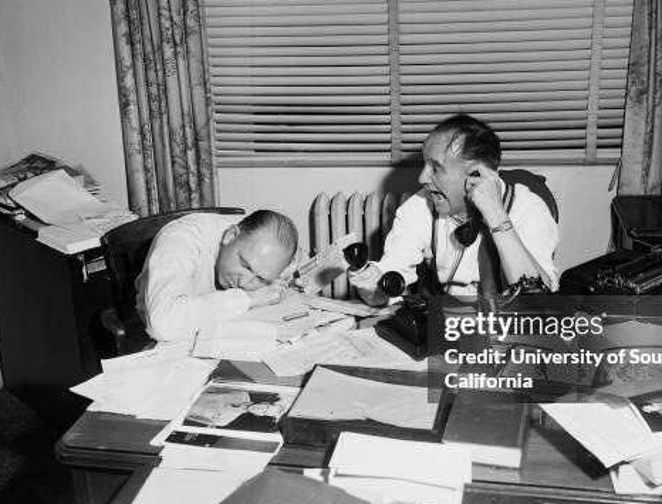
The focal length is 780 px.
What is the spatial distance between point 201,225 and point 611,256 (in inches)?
47.6

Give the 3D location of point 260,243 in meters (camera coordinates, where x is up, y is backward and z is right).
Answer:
(0.02, -2.18, -0.20)

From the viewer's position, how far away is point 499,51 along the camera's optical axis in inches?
119

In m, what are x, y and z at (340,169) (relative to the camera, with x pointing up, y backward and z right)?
(0.35, -3.27, 0.04)

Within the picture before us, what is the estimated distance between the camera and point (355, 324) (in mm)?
2089

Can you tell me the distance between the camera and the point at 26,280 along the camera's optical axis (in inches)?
117

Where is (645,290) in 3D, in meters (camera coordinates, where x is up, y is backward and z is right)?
(-0.10, -1.96, 0.80)

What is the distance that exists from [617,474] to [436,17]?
2093 millimetres

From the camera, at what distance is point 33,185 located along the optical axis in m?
2.95

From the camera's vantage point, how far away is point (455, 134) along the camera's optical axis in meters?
2.31

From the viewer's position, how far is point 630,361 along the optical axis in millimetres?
1706

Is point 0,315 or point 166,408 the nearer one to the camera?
point 166,408

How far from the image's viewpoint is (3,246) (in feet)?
9.89

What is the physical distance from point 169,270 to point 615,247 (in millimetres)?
1840

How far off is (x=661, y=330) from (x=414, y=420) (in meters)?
0.67

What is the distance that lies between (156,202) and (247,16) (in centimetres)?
85

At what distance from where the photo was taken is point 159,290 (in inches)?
84.4

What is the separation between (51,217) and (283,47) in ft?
3.67

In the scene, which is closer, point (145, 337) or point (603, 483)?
point (603, 483)

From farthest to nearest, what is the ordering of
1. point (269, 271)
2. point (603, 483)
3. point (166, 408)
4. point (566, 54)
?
1. point (566, 54)
2. point (269, 271)
3. point (166, 408)
4. point (603, 483)

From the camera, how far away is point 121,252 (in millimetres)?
2470

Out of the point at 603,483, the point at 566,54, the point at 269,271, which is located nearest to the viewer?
the point at 603,483

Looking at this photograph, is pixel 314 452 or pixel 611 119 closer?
pixel 314 452
